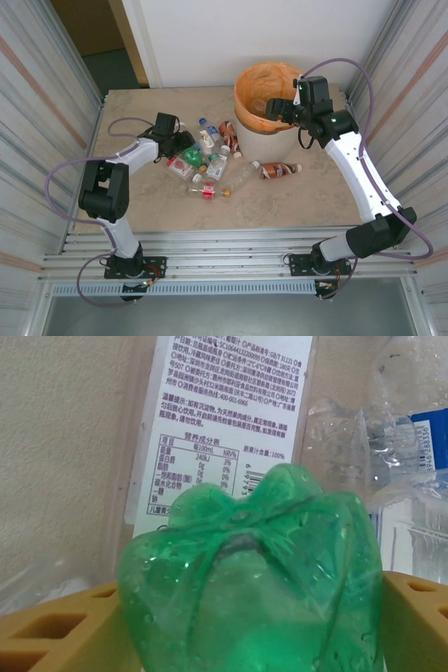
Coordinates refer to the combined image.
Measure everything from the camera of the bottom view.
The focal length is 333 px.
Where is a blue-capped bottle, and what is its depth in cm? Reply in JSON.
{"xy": [430, 376], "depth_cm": 16.0}
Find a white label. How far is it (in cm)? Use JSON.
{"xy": [226, 393], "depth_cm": 11.4}
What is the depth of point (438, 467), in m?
0.155
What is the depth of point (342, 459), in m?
0.138
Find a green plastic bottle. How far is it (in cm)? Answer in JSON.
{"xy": [252, 580], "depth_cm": 6.9}
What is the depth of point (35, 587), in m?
0.125
